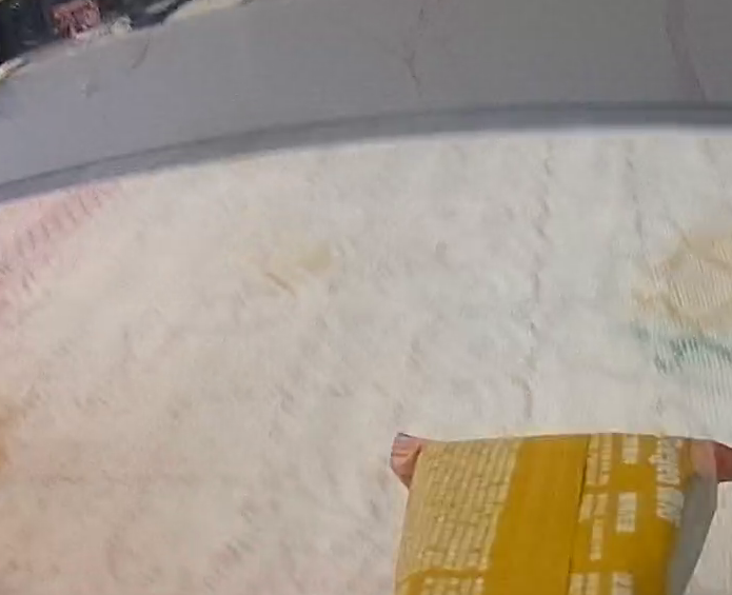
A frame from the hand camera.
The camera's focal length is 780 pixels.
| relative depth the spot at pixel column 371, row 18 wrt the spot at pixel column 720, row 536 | 1.406 m |
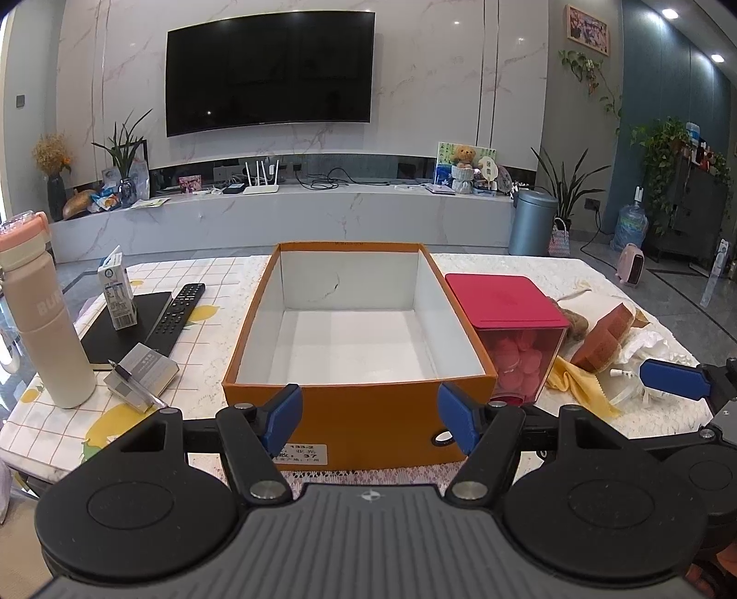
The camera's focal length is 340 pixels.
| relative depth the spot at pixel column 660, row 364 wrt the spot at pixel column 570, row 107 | -1.668 m |
